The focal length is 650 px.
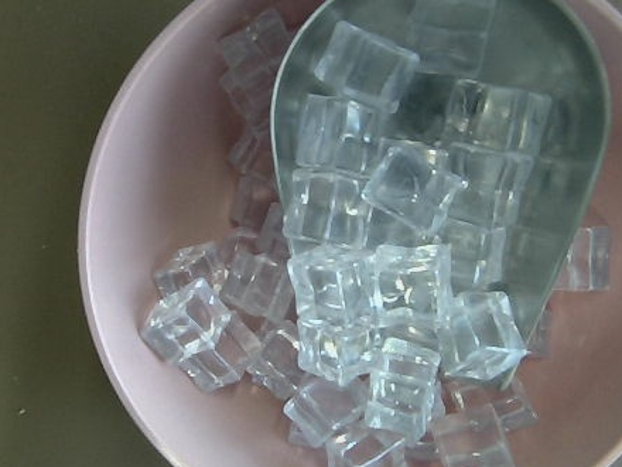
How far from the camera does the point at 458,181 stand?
21.3 cm

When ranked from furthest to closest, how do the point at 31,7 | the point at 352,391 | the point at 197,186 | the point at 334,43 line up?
the point at 31,7, the point at 197,186, the point at 352,391, the point at 334,43

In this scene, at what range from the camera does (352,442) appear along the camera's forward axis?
0.240m

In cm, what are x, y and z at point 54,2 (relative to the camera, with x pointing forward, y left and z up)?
(29.9, 11.8, 10.7)

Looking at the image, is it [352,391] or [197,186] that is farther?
[197,186]

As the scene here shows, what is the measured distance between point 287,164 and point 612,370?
139mm

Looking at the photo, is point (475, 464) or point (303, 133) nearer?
point (303, 133)

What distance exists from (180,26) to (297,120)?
4.8 cm

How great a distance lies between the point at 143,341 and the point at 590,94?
0.559 feet

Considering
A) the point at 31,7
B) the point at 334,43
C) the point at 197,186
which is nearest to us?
the point at 334,43

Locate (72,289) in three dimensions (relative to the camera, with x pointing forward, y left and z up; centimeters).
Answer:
(31.3, 11.6, -2.7)

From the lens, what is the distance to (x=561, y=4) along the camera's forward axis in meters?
0.185

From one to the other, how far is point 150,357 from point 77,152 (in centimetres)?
11.9

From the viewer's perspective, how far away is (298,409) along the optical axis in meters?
0.246

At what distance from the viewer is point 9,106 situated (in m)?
0.303

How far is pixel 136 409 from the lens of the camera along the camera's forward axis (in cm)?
21.6

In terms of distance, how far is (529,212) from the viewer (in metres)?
0.222

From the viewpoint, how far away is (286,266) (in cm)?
25.6

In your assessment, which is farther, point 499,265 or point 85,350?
point 85,350

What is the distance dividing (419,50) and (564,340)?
13.3cm

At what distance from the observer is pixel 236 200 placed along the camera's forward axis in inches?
11.40

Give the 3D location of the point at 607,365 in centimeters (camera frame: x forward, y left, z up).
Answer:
(24.4, -10.8, -4.8)

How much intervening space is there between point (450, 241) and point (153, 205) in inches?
4.39
